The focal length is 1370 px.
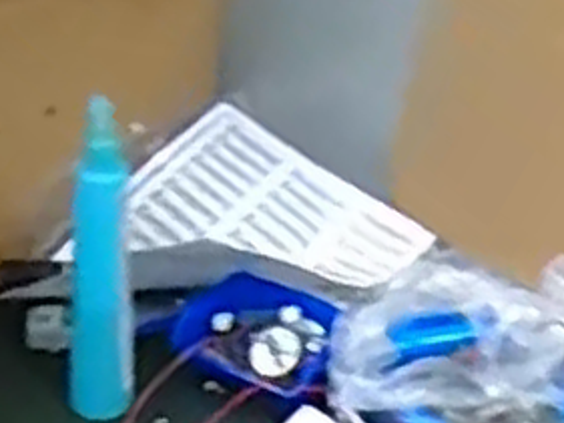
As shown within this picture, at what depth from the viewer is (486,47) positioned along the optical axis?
1078mm

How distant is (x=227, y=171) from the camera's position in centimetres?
111.0

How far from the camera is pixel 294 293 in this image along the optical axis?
963 millimetres

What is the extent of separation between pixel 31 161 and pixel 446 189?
0.332 metres

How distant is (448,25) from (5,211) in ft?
1.230

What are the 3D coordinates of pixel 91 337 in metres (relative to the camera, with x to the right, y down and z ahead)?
(-0.123, 0.082, 0.879)

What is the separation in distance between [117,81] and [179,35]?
6.6cm

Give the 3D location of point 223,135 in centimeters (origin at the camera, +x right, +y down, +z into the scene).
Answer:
(-4.8, -6.3, 113.4)

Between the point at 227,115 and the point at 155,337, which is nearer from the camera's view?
the point at 155,337

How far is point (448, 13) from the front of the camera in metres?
1.085

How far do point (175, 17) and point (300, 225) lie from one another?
7.58 inches

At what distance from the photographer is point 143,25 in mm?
1040

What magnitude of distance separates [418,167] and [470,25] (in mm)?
122

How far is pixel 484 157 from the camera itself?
1.084 m

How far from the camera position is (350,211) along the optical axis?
1.125 metres

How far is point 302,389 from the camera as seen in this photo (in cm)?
87.6

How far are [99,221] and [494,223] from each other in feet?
1.231

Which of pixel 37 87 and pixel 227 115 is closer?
pixel 37 87

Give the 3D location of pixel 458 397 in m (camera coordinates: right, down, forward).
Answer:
(0.108, 0.114, 0.833)

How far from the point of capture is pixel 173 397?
93.4 centimetres
